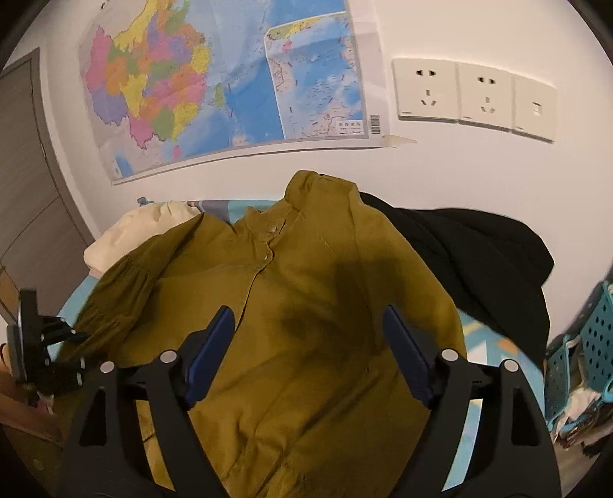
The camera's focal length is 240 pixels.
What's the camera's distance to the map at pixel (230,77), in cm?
~30.8 cm

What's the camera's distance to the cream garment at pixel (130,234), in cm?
~42.4 cm

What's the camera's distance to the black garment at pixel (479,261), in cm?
~23.5 cm

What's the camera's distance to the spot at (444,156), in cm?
~26.6 cm

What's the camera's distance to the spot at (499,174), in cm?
~23.9 cm

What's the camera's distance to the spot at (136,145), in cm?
~47.3 cm

